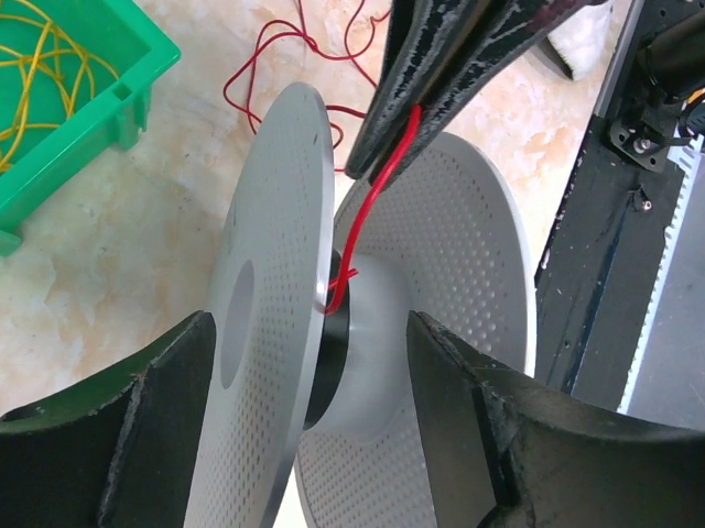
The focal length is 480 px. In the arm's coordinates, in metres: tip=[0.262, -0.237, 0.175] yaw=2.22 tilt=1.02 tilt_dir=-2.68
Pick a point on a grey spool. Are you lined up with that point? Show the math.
Grey spool: at (444, 226)
Going straight down, the gripper lands at: (238, 325)
Error right in the image ≈ 0.048 m
Error up in the image ≈ 0.035 m
Image right, in the arm's axes = (cos(yaw), sin(yaw)) = (cos(2.22), sin(2.22)) = (-0.605, 0.797)
Image up, in the arm's axes = (-sin(yaw), cos(yaw)) = (-0.797, -0.605)
Move = error right × image right + error up × image up = 0.048 × (-0.605, 0.797) + 0.035 × (-0.797, -0.605) = (-0.057, 0.017) m
New position = tip + move = (0.262, -0.237) + (-0.057, 0.017) = (0.205, -0.220) m
Length of the move = √((-0.057)² + 0.017²) = 0.059 m
Lined up (within 0.02 m)? 0.059 ≥ 0.02, so no
